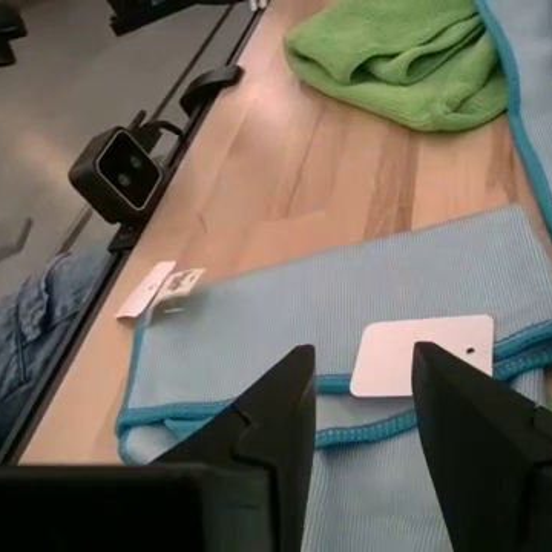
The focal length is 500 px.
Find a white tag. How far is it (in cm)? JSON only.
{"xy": [147, 296], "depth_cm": 24.6}
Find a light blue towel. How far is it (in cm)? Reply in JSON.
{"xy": [463, 267], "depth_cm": 19.5}
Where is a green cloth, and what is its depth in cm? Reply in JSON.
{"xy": [396, 55], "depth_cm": 31.2}
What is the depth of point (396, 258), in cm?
21.3
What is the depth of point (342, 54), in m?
0.318
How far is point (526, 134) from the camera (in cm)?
23.6
